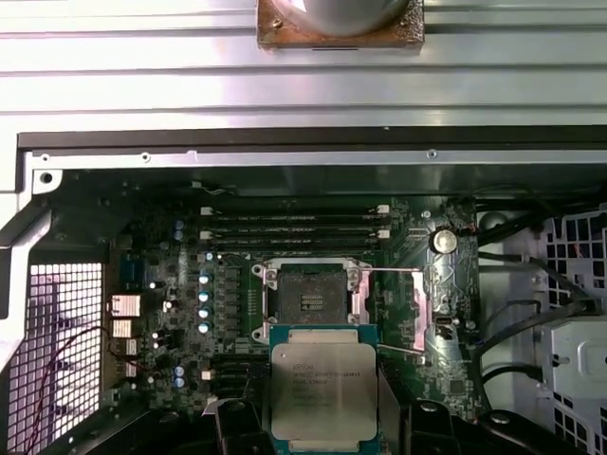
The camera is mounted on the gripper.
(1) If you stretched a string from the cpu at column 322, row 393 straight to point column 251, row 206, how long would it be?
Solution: Around 20.3 cm.
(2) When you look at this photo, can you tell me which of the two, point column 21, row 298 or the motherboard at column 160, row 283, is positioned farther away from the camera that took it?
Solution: That's the motherboard at column 160, row 283.
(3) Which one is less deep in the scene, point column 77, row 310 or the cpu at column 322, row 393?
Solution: The nearer one is the cpu at column 322, row 393.
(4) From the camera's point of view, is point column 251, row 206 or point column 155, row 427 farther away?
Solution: It would be point column 251, row 206.
